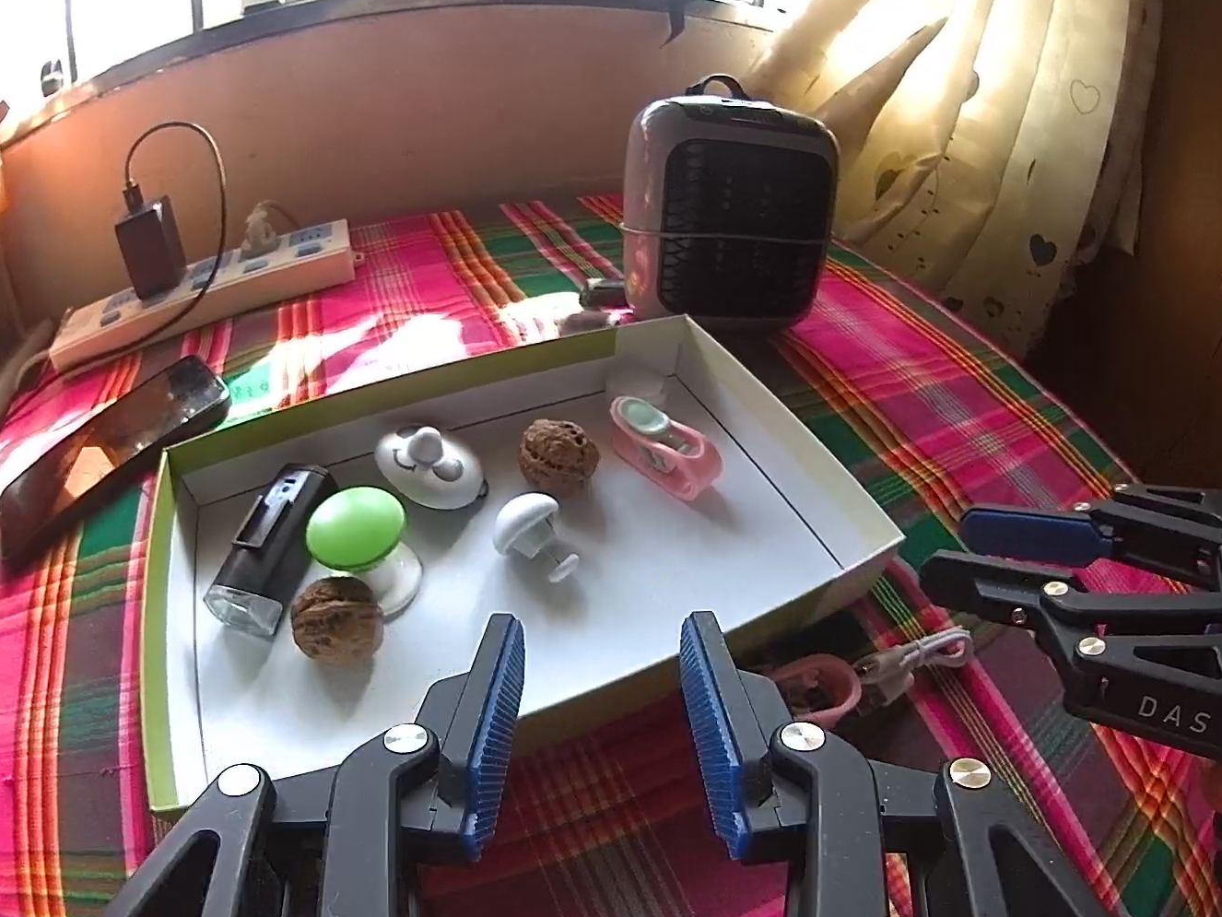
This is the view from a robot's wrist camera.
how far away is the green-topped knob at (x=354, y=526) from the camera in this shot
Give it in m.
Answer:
0.165 m
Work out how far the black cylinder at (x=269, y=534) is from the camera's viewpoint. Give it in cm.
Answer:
16.9 cm
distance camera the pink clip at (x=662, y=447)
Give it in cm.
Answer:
21.5 cm
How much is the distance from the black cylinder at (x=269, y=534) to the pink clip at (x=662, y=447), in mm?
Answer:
147 mm
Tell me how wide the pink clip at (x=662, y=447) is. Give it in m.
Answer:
0.026 m
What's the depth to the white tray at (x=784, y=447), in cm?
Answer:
21.8 cm
